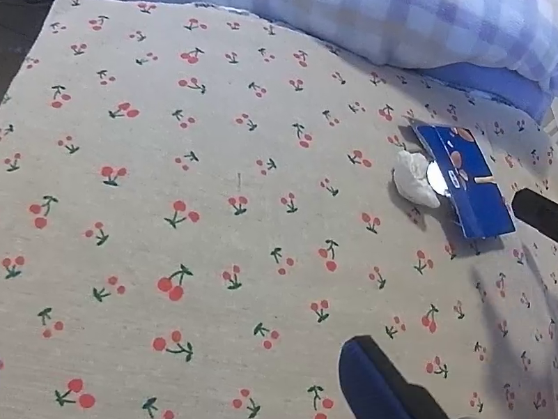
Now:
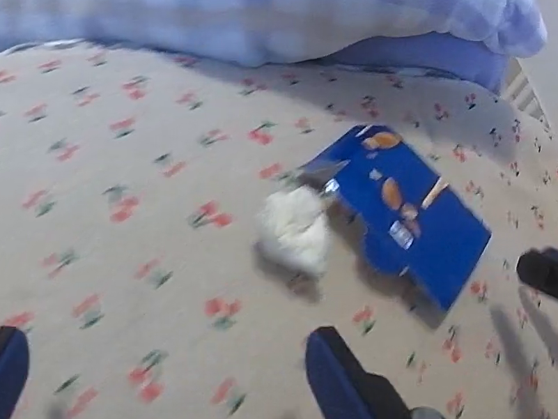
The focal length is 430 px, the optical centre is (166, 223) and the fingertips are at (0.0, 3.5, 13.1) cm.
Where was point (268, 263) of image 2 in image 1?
[398, 197]
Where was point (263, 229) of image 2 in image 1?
[397, 173]
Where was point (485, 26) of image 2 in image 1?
[542, 71]
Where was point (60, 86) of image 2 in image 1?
[245, 43]
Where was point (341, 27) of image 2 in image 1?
[448, 50]
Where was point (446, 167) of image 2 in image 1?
[498, 168]
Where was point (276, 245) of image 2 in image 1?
[406, 184]
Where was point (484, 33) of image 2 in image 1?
[540, 76]
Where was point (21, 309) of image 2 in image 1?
[240, 193]
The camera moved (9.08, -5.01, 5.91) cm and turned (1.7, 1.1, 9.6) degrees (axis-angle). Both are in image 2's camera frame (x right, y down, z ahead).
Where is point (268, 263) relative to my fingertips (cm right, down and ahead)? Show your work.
Match in image 1: (398, 197)
Lens distortion: too large to triangulate
Depth: about 19.0 cm
Right of the camera = (x - centre x) * depth / focal length = (268 - 166) * 19.0 / 430 = 4.5 cm
Down from the camera = (y - centre y) * depth / focal length = (263 - 223) * 19.0 / 430 = 1.8 cm
From the fingertips = (right, down, depth) - fingertips = (4.5, 1.8, 19.0) - (0.0, 3.5, 13.1) = (4.5, -1.7, 5.9) cm
Would the fingertips close on that exact spot? no
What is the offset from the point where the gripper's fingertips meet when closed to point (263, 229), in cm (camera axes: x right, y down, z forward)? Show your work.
Match in image 1: (397, 173)
Lens distortion: too large to triangulate
Depth: about 18.7 cm
Right of the camera = (x - centre x) * depth / focal length = (263 - 166) * 18.7 / 430 = 4.2 cm
Down from the camera = (y - centre y) * depth / focal length = (229 - 223) * 18.7 / 430 = 0.3 cm
From the fingertips = (right, down, depth) - fingertips = (4.2, 0.3, 18.7) - (0.0, 3.5, 13.1) = (4.2, -3.2, 5.6) cm
Would the fingertips close on that exact spot? no
